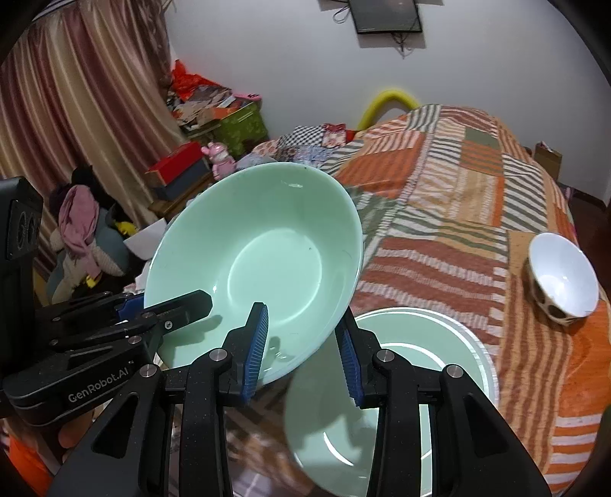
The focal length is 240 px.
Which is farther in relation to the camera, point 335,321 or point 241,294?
point 241,294

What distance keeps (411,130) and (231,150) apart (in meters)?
1.20

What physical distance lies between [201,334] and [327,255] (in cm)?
9.8

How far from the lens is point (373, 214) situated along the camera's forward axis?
1.245 ft

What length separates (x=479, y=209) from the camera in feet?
1.12

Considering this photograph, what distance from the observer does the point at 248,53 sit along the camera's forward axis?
4.043 ft

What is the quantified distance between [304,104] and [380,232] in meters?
1.52

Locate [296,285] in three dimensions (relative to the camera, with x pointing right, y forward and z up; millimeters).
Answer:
(-1, 145, -19)

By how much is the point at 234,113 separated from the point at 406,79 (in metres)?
1.14

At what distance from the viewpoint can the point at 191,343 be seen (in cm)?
13.6

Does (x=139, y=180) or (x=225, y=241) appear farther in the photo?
(x=139, y=180)

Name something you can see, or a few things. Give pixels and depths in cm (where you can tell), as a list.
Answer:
- orange patchwork quilt (451,214): 35.6 cm
- green dish (420,344): 19.5 cm
- green bowl (264,252): 16.6 cm
- small white bowl (561,279)

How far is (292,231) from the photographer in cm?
16.2

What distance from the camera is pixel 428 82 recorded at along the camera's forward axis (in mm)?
989

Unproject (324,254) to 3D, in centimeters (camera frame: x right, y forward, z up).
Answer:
(1.6, 14.1, 0.0)

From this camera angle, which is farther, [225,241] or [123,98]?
[123,98]

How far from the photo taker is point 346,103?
133.5 centimetres

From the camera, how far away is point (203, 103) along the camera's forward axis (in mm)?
1463
